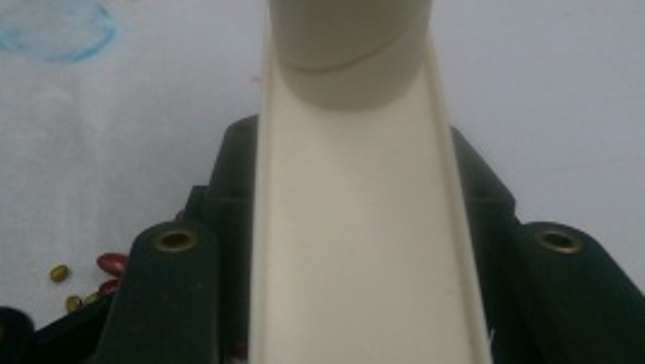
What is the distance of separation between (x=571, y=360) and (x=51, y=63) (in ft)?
0.635

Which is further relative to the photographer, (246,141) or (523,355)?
(246,141)

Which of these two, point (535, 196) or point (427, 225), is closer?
point (427, 225)

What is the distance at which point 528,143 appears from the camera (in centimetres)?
19.9

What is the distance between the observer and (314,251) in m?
0.076

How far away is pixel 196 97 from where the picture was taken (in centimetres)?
18.9

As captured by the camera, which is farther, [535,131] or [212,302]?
[535,131]

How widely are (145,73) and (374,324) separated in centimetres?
15.5

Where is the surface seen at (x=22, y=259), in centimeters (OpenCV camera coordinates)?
(-8.3, 2.1, 14.1)

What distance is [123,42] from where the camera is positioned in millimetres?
201

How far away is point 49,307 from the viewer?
0.135 meters

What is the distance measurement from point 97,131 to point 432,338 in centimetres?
14.1

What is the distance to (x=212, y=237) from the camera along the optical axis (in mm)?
74

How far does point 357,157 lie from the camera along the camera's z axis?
85 millimetres

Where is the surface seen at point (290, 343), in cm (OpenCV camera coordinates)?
(-0.4, 2.1, 6.9)

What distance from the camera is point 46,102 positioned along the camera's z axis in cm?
17.7

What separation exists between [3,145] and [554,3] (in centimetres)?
25.7

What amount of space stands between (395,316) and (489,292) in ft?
0.053

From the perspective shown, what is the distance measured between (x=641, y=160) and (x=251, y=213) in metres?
0.179

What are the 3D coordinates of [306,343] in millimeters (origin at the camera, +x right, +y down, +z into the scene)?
(-2, 21, 69)

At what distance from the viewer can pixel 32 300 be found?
135 mm

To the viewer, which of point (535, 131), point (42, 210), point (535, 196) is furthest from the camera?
point (535, 131)

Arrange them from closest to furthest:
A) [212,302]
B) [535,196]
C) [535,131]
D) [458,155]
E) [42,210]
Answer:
[212,302], [458,155], [42,210], [535,196], [535,131]
